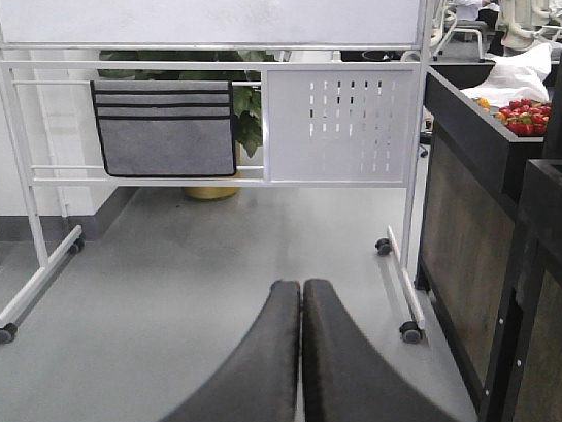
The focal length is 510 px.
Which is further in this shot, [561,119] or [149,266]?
[149,266]

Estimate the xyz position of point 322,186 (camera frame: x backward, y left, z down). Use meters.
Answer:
(-1.592, -0.128, -0.077)

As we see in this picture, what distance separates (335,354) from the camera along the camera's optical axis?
0.085 meters

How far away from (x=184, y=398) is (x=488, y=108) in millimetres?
1052

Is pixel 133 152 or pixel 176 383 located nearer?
pixel 176 383

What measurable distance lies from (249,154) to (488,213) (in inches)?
49.65

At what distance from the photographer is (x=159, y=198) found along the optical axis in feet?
8.144

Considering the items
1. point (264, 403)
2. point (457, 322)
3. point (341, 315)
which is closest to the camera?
point (264, 403)

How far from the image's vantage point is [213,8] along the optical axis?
4.510 ft

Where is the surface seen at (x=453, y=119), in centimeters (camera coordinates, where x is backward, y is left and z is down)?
(-119.8, -40.9, -21.8)

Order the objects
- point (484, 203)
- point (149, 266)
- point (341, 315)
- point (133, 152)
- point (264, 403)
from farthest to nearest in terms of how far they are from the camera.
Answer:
1. point (149, 266)
2. point (133, 152)
3. point (484, 203)
4. point (341, 315)
5. point (264, 403)

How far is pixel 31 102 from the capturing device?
1.834m

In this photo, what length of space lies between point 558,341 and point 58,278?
5.311ft

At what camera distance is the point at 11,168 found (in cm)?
197.3

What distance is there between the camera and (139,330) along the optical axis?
158.9 centimetres

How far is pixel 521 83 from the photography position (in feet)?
4.530

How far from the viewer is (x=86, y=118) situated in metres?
1.942

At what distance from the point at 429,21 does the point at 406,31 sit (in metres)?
0.068

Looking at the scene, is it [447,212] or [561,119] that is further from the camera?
[447,212]

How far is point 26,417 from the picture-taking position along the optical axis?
1.310m

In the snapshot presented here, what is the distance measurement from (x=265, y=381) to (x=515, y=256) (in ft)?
3.236

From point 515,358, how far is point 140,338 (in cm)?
104.7

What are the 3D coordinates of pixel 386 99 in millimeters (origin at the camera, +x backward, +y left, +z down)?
(-1460, -303, -322)
